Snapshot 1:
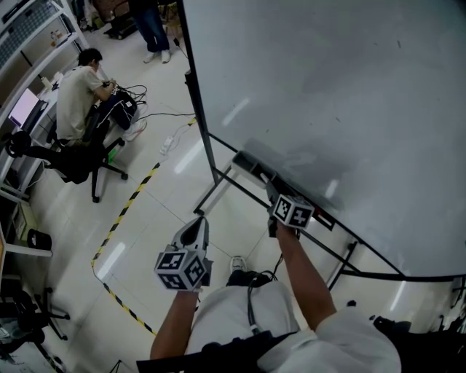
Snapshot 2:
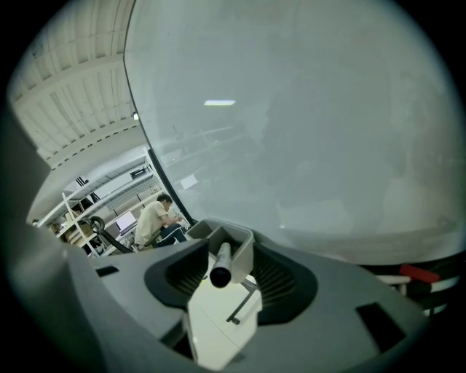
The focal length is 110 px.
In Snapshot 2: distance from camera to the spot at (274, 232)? 0.133 metres.
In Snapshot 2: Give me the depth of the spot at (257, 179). 0.108 metres.
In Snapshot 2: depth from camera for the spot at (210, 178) 0.167 metres.
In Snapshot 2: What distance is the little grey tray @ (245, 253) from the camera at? 0.140 metres.
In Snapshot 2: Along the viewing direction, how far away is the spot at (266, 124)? 0.074 metres.
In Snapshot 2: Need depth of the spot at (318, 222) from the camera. 0.085 metres.
